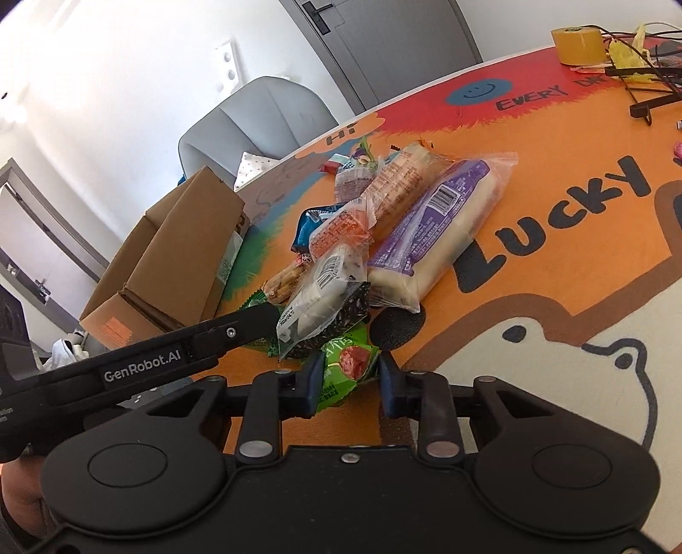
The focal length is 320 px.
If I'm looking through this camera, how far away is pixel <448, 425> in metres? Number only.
0.066
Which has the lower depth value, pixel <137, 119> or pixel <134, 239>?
pixel <134, 239>
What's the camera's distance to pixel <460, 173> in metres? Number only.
0.192
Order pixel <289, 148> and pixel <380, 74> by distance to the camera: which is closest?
pixel <289, 148>
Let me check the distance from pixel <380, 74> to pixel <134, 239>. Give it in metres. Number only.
1.697
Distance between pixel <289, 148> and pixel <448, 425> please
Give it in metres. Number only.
0.969
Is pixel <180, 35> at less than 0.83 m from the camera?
No.
